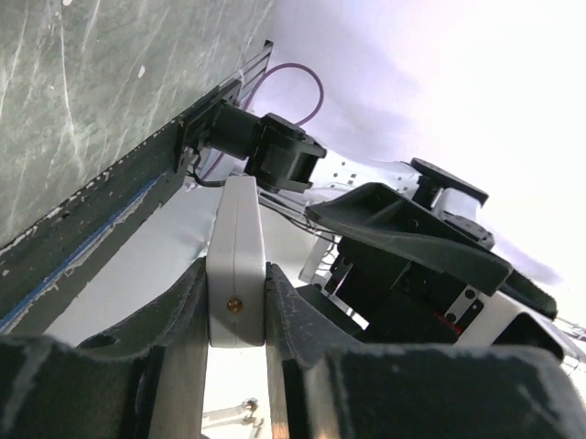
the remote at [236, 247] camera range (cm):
13.2
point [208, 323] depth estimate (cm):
12.6
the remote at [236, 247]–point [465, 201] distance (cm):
51.6
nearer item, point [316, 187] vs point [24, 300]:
point [24, 300]
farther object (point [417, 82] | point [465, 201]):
point [417, 82]
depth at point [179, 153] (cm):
45.1
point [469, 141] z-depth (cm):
75.7
